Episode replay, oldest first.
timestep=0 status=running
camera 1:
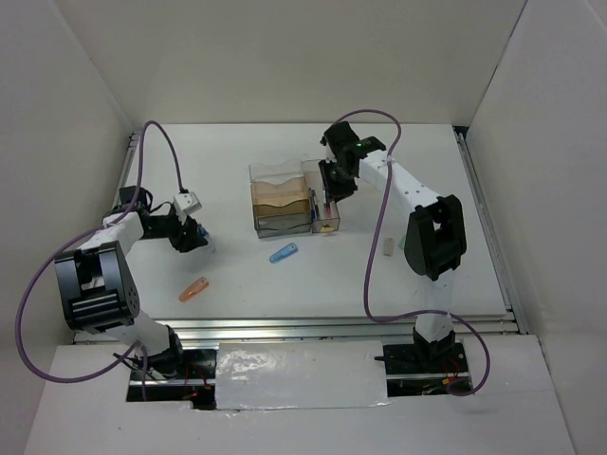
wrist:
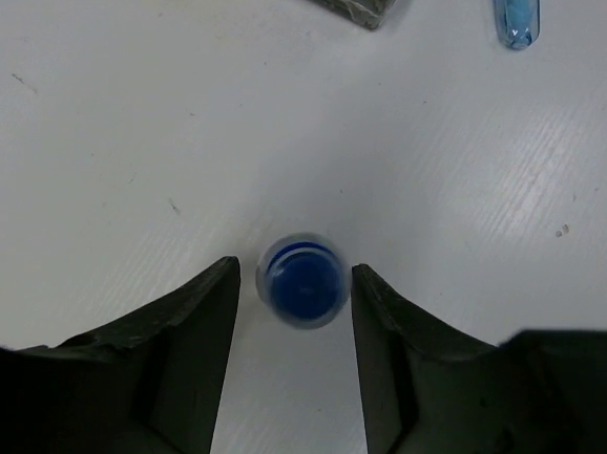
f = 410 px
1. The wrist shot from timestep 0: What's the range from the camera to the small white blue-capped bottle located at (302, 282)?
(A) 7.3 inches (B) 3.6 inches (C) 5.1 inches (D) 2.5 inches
(C) 5.1 inches
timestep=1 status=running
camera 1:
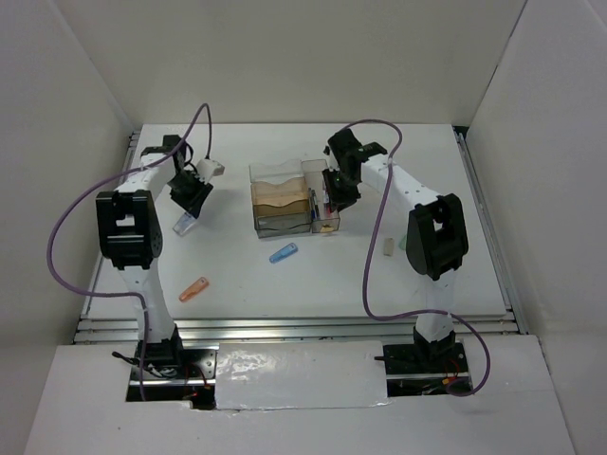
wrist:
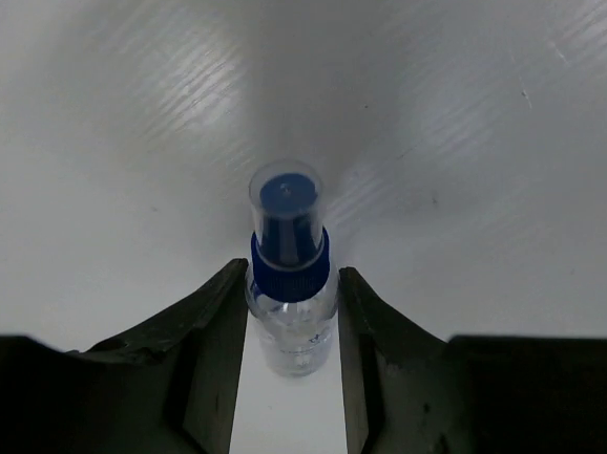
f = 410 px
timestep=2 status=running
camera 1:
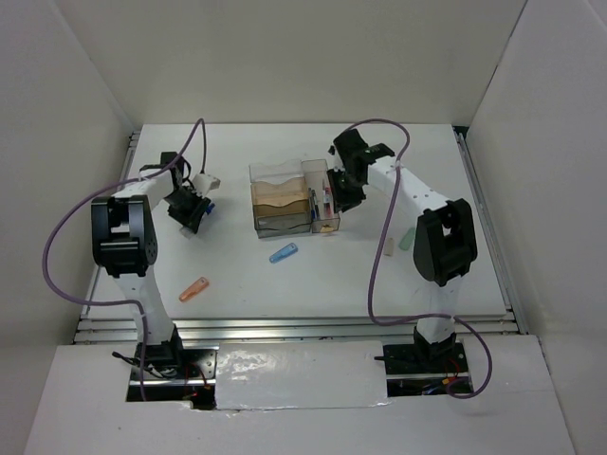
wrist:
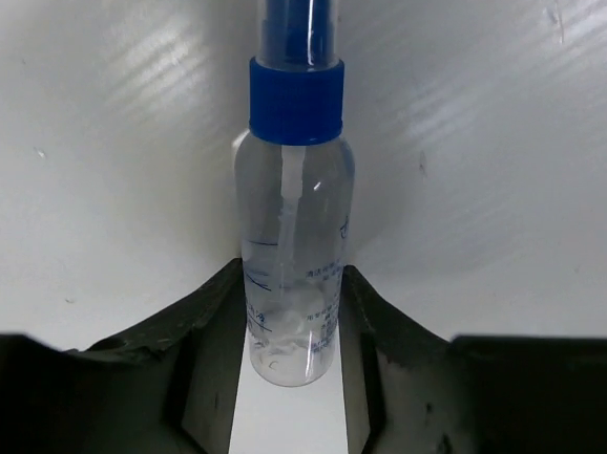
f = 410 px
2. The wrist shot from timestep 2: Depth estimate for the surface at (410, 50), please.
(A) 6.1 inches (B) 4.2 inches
(B) 4.2 inches
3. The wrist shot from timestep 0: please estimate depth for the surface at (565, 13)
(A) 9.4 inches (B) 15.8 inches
(A) 9.4 inches
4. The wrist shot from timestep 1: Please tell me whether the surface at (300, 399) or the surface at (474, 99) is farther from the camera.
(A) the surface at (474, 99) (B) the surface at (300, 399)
(B) the surface at (300, 399)
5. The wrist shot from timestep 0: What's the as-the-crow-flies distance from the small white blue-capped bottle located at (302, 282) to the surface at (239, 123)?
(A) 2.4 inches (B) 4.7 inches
(B) 4.7 inches
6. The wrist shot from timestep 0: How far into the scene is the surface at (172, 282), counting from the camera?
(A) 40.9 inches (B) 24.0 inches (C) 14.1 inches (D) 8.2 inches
(D) 8.2 inches
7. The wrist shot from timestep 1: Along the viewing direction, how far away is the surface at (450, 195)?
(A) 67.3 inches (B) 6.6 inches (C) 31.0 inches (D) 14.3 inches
(B) 6.6 inches
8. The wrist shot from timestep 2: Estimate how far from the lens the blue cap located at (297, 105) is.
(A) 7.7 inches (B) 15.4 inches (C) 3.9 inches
(C) 3.9 inches
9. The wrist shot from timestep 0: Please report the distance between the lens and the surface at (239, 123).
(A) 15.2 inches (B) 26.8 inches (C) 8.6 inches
(C) 8.6 inches
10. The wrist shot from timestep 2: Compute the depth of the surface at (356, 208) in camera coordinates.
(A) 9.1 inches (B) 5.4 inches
(B) 5.4 inches
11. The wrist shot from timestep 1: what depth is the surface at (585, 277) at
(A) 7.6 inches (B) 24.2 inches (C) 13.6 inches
(A) 7.6 inches
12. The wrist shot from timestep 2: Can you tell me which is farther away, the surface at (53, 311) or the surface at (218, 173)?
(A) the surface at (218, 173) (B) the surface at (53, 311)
(B) the surface at (53, 311)
